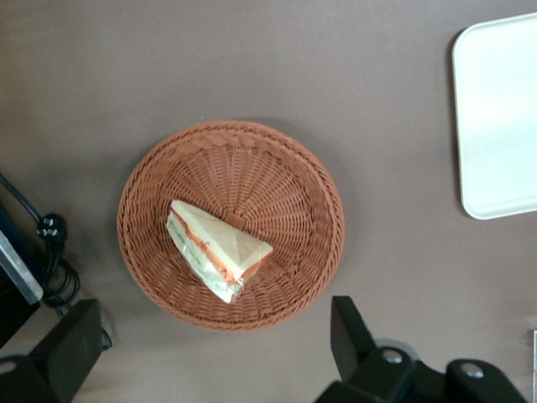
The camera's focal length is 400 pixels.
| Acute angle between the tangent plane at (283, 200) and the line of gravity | 85° |
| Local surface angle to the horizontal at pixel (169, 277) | 55° |
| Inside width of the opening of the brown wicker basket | 0.275 m |
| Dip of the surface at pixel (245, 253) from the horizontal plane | 88° |
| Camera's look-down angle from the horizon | 71° |
